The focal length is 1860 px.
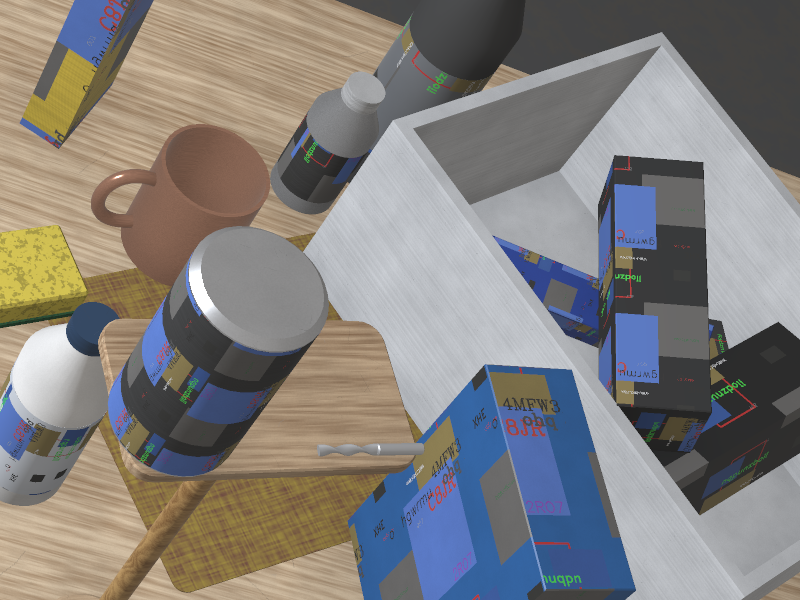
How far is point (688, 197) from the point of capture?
1.309m

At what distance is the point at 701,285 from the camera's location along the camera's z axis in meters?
1.277

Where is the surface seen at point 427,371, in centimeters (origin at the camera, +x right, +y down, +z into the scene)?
(2.0, 5.2, 134.5)

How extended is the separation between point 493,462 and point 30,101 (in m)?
0.463

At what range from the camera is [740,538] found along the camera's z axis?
56.91 inches

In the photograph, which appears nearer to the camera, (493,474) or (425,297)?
(493,474)

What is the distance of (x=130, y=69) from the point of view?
1.449 m

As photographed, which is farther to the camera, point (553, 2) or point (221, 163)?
point (553, 2)

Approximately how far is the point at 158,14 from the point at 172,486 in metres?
0.433

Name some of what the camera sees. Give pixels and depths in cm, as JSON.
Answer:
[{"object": "can", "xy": [217, 350], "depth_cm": 80.5}, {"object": "bottle", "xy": [328, 145], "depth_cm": 138.3}]

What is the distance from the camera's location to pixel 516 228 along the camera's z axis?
153.1 cm

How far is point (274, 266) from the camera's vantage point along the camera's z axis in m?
0.823

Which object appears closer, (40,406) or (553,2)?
(40,406)

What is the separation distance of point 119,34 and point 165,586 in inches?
15.21

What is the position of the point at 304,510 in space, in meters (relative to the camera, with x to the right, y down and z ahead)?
(-0.066, 0.146, 1.287)

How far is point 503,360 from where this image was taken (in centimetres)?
128.3

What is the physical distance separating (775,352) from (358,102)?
36.3 cm

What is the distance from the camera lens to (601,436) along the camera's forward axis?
1236mm
